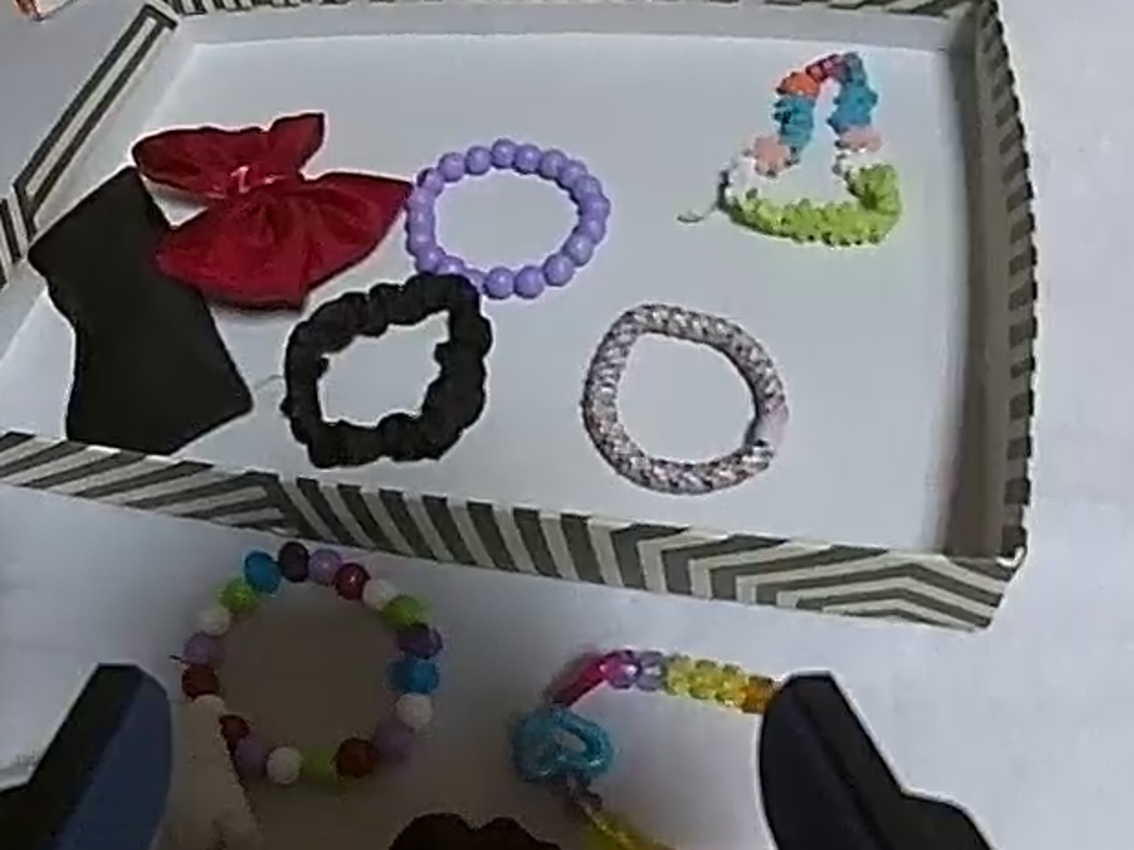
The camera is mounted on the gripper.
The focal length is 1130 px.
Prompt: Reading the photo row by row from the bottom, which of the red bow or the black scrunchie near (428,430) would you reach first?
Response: The black scrunchie.

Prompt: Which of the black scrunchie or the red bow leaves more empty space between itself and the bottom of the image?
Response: The red bow.

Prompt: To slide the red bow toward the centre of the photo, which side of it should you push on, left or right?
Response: Left.

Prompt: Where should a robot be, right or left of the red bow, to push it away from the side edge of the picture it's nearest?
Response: Left.

